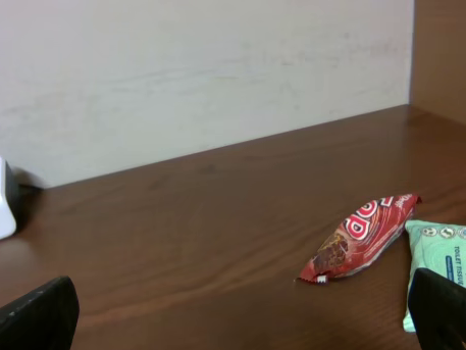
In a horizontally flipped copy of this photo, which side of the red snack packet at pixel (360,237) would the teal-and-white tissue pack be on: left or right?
Left

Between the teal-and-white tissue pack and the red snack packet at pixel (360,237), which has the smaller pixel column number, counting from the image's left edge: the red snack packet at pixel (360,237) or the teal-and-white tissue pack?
The red snack packet

